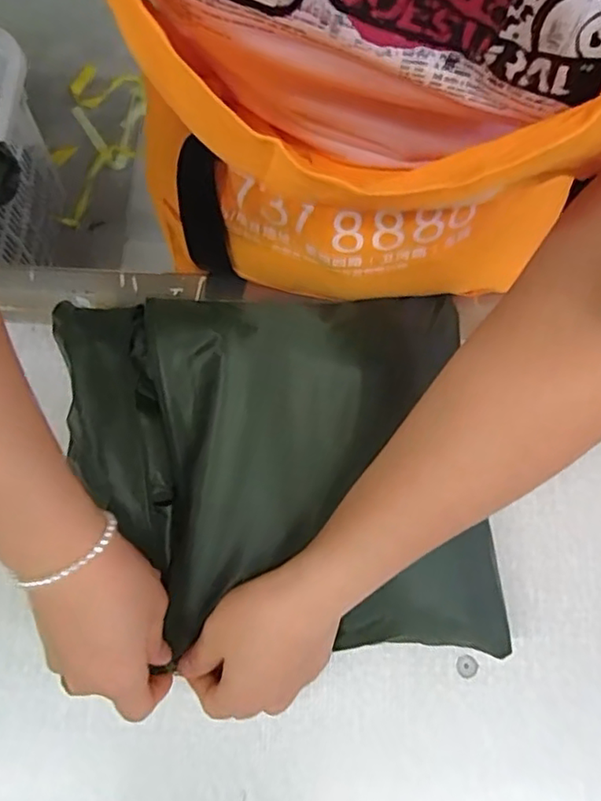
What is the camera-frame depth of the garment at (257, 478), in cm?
37.7
